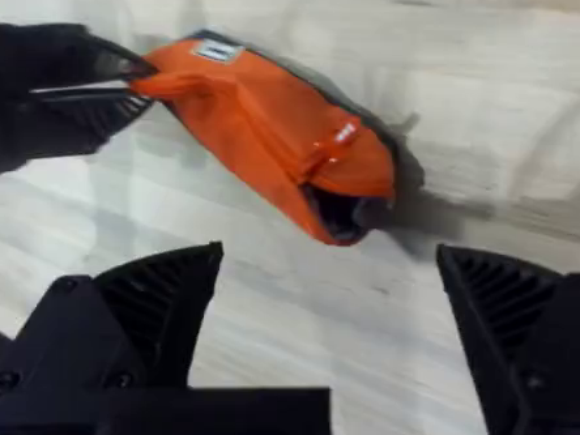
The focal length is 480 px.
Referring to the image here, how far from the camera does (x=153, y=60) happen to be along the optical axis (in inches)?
14.61

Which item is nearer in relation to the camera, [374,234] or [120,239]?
[374,234]

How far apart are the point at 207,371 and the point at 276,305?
120mm

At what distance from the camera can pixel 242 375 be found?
463 millimetres

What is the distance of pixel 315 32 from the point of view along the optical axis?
36.6 centimetres

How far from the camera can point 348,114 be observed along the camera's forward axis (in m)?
0.311

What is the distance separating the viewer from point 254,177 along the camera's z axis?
34.1 centimetres

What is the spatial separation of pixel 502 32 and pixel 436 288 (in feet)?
0.593

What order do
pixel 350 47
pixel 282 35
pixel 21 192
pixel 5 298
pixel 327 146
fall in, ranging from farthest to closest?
pixel 5 298 → pixel 21 192 → pixel 282 35 → pixel 350 47 → pixel 327 146

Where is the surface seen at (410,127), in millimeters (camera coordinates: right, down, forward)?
(87, -65, 338)

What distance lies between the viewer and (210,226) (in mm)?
453

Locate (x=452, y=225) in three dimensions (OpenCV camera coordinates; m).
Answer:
(0.116, 0.006, 0.333)

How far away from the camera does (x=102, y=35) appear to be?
0.491 m

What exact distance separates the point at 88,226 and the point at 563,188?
0.474 m

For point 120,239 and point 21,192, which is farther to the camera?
point 21,192

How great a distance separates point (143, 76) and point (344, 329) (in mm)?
249

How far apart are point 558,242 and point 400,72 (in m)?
0.157

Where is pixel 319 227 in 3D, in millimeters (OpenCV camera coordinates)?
(19, 7, 301)

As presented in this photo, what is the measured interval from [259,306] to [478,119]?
24.7 cm

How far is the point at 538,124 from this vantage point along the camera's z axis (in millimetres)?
293

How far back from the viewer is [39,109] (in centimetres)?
33.1

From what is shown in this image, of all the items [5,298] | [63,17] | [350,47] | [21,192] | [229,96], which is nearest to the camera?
[229,96]

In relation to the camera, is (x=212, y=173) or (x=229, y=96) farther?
(x=212, y=173)
